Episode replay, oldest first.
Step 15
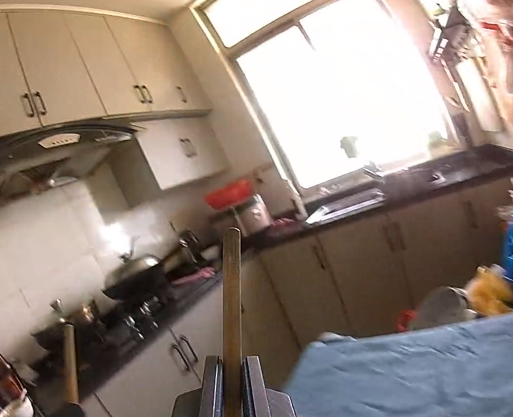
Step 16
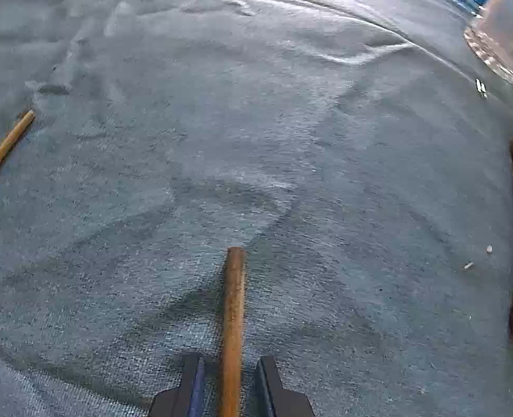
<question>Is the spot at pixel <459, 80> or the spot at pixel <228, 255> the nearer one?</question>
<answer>spot at pixel <228, 255></answer>
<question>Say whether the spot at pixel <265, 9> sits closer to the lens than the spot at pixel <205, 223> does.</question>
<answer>No.</answer>
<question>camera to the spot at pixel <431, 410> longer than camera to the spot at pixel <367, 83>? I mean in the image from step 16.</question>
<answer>No.</answer>
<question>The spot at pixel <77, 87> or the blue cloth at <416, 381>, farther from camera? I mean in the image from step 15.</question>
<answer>spot at pixel <77, 87></answer>
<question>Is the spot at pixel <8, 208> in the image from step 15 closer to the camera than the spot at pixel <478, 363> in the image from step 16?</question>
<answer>No.</answer>
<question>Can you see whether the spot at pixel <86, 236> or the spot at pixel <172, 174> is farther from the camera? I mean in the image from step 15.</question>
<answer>spot at pixel <172, 174></answer>
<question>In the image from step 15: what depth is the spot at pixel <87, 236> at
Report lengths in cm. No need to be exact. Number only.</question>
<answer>149</answer>
